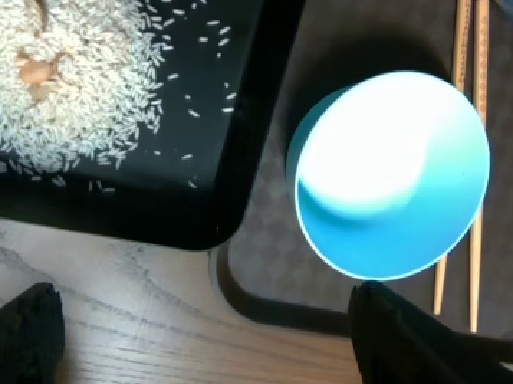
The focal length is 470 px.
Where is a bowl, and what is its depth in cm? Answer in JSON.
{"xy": [390, 150], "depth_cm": 30.2}
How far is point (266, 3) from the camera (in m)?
0.27
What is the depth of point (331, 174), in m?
0.30
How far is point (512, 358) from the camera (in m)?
0.36
